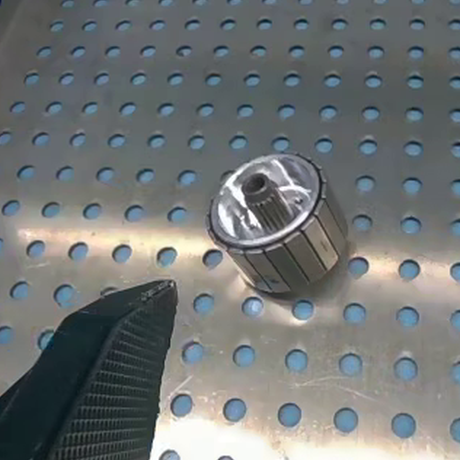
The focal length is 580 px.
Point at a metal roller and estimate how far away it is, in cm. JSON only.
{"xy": [275, 219], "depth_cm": 16.9}
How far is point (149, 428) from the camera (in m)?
0.087
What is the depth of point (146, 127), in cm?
22.9
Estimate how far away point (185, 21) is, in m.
0.259
